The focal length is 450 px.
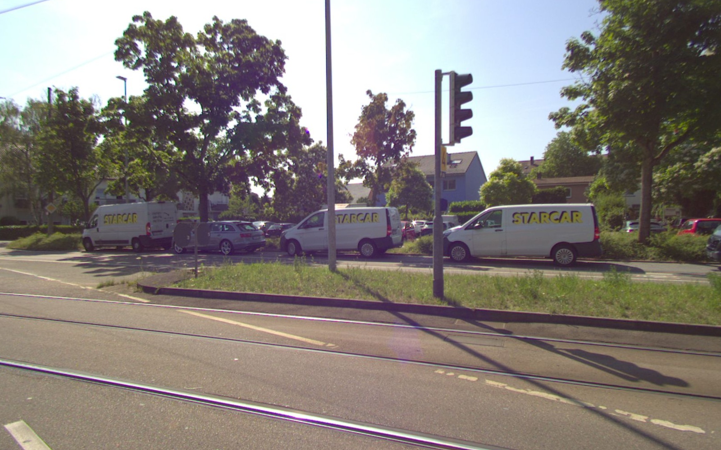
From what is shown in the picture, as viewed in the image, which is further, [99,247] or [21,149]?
[21,149]

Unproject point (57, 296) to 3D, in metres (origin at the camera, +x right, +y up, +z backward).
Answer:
(-6.11, -1.40, -8.66)

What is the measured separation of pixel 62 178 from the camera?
27.5m

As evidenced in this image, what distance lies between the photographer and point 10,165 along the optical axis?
37.3 meters

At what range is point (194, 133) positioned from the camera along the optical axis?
24988 millimetres

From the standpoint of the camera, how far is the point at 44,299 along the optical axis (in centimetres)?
836

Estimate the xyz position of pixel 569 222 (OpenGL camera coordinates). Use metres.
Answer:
(6.31, 0.09, -14.15)

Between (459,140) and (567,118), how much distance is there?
10.2 m

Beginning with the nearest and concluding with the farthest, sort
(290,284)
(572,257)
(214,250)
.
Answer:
(290,284) < (572,257) < (214,250)

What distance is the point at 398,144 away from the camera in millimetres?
18747

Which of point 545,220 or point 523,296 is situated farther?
point 545,220

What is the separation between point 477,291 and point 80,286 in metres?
8.64

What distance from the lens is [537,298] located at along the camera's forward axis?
7.22m

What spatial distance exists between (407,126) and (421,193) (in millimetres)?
24056

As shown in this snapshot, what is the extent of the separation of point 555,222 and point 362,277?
816 cm

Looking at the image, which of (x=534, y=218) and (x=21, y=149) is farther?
(x=21, y=149)

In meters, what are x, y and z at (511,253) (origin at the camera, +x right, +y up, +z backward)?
(4.83, -0.89, -14.86)

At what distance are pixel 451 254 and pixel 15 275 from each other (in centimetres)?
1350

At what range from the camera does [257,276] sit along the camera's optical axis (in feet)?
30.4

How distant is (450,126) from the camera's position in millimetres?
7118

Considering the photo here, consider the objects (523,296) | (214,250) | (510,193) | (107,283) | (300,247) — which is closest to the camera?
(523,296)

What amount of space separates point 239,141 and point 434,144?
1757cm

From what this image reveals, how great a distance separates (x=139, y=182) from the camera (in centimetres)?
3205
